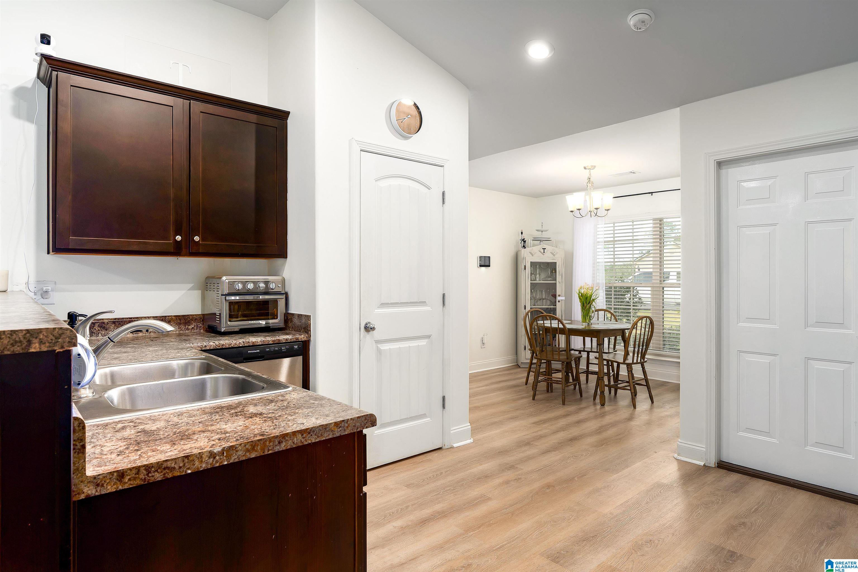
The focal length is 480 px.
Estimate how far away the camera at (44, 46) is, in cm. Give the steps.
Opposite edges: (39, 33), (39, 56)
Real size ≈ 10.9 cm
Apparent size = 56 − 33 = 23 px
Distance from the camera = focal length × real size ÷ apparent size = 480 × 10.9 ÷ 23 = 227.5 cm
